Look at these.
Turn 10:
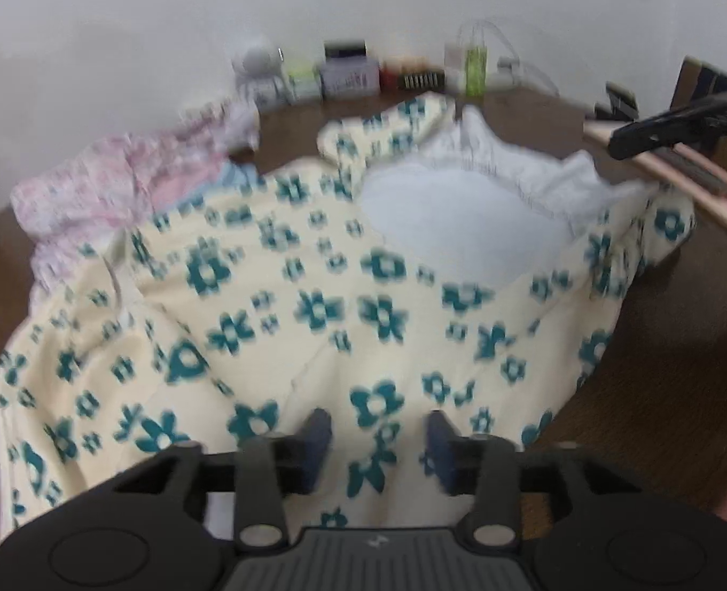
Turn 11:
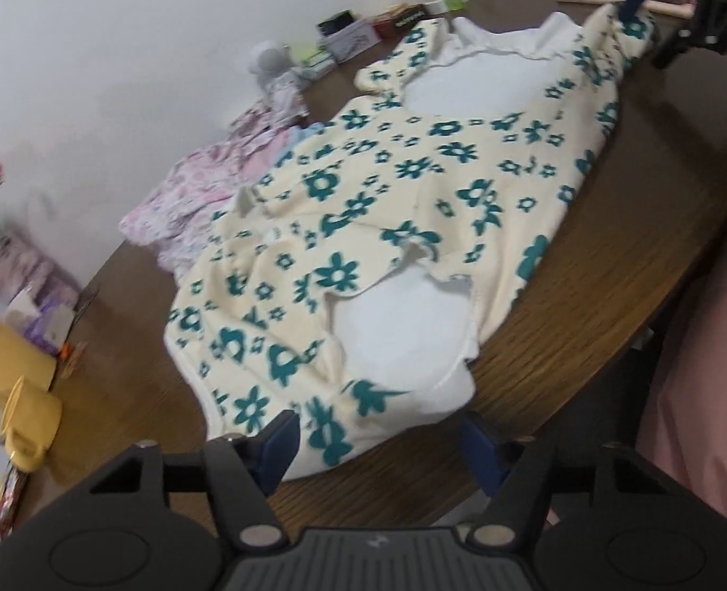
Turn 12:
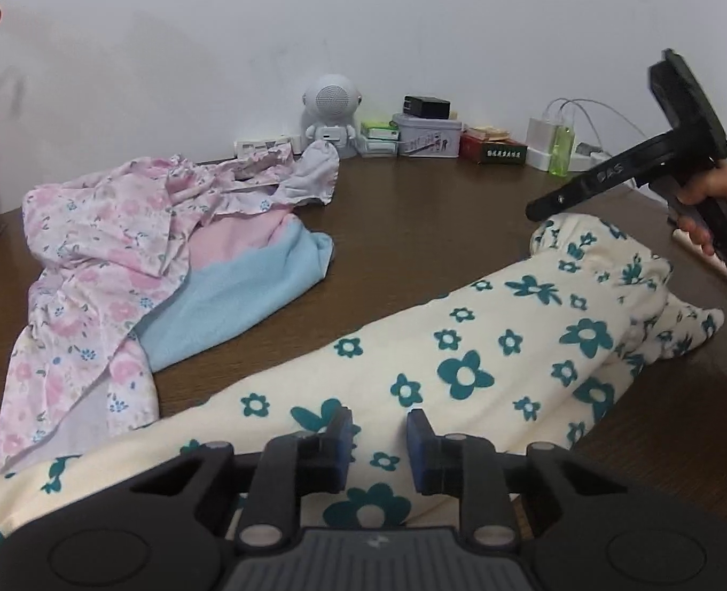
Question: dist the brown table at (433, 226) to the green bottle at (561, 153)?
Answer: 387 millimeters

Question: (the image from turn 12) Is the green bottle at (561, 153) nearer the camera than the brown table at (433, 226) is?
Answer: No

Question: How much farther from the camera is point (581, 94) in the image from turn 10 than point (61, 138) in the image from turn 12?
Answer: 384 millimeters

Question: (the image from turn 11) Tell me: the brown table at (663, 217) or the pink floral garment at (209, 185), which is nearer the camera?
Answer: The brown table

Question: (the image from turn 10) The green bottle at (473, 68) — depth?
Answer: 625 millimeters

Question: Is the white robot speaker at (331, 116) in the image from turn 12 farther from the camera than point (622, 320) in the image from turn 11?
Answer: Yes

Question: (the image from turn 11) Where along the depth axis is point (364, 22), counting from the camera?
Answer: 668 millimeters

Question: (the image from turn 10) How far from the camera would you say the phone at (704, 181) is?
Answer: 371 millimeters

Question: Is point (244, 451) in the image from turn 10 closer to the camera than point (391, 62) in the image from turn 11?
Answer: Yes

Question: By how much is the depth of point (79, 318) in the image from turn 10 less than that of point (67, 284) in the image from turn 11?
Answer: 530 millimeters

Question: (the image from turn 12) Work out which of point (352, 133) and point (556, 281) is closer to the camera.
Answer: Point (556, 281)

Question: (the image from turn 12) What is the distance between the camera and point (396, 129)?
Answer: 599 millimeters

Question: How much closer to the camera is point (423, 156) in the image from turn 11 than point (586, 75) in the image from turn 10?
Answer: 524 millimeters

